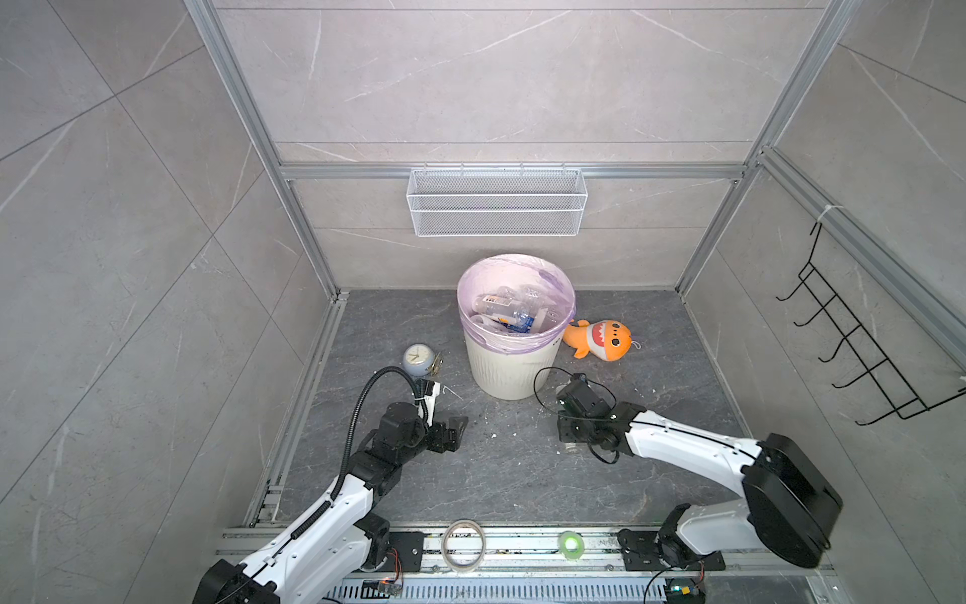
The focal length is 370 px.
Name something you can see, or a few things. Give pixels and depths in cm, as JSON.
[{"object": "clear tape roll", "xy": [463, 547], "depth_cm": 77.0}, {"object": "orange shark plush toy", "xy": [606, 341], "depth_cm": 99.9}, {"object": "green tape roll", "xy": [571, 545], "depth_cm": 76.6}, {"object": "pink bin liner bag", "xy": [509, 304], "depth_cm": 84.9}, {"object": "white wire mesh basket", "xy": [460, 207], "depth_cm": 95.2}]
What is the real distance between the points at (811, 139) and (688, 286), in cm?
53.1
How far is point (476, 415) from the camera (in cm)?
94.9
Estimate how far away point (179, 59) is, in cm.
65.7
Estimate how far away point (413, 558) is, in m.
0.740
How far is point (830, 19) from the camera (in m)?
0.696
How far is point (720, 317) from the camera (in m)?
1.098
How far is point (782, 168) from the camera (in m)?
0.826
